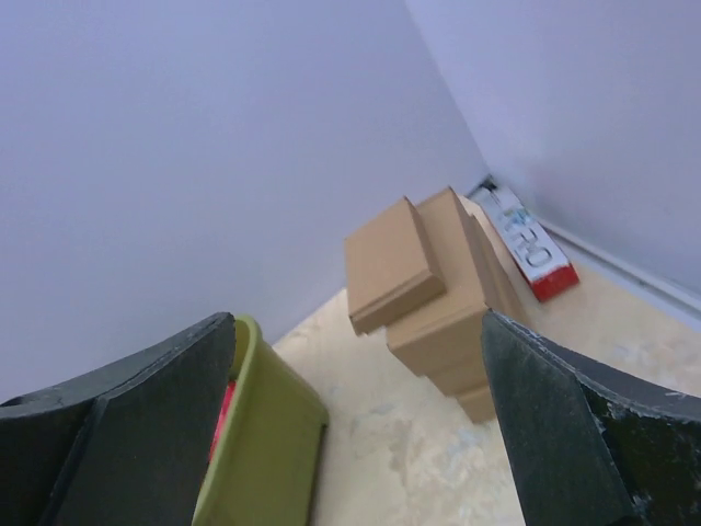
The distance between the camera and the spot at x=390, y=293 comes out to thirty-six centimetres.
The distance between the camera and the spot at x=147, y=42 comes out to fifty centimetres.
The distance between the camera and the spot at x=105, y=310 comes out to sixty-three centimetres.
The distance between the camera and the spot at x=423, y=361 comes out to thirty-seven centimetres.
The distance between the camera and the spot at x=498, y=57 comes out to forty-seven centimetres.
